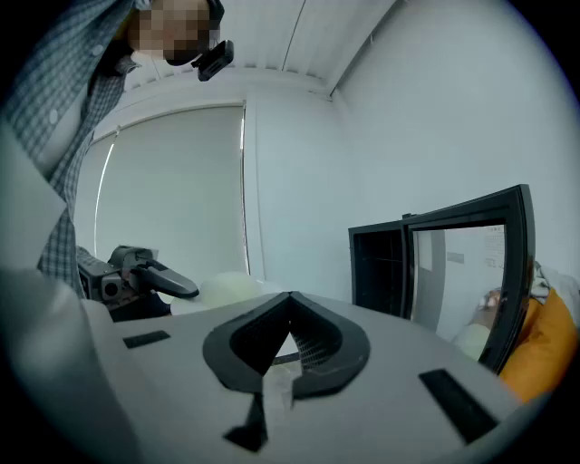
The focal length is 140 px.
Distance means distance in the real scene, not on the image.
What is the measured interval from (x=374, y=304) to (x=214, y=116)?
1.939 meters

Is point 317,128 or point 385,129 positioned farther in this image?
point 317,128

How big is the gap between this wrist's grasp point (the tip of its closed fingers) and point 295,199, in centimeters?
92.8

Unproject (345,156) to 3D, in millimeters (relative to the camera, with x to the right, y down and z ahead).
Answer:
(522, -664, 1151)

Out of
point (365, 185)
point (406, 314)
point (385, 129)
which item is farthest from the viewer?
point (365, 185)

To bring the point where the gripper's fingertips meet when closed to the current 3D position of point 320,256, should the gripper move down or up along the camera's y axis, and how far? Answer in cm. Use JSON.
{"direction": "down", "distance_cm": 16.7}

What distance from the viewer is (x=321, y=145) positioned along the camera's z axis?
3.634 ft

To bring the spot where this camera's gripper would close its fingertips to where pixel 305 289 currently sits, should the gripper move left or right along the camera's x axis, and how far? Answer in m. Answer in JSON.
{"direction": "right", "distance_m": 0.122}

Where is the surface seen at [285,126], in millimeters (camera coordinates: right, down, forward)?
(-43, -892, 1055)

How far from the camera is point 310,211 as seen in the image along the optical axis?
101.2 centimetres

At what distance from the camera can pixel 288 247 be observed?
3.106 ft

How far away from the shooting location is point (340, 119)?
4.013 ft

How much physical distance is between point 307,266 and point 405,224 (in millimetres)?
717

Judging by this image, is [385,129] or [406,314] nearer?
[406,314]

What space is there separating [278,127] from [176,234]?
3.911ft

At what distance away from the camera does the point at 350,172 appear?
1137 mm

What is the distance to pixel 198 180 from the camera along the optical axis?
897mm

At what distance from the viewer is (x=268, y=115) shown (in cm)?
103.5

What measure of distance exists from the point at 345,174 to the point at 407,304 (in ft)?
3.530

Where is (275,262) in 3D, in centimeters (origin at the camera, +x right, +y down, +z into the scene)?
(-9.5, 24.0, 91.8)

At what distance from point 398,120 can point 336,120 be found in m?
0.689

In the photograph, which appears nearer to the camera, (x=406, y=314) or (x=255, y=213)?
(x=406, y=314)

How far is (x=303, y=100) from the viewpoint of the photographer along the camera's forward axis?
1.149 meters

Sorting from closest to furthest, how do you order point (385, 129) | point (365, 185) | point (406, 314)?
1. point (406, 314)
2. point (385, 129)
3. point (365, 185)

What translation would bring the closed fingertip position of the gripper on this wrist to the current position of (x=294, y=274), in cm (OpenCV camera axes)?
(4.3, 27.8, 83.0)

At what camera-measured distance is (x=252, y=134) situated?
0.985m

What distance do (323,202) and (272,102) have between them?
1.111 m
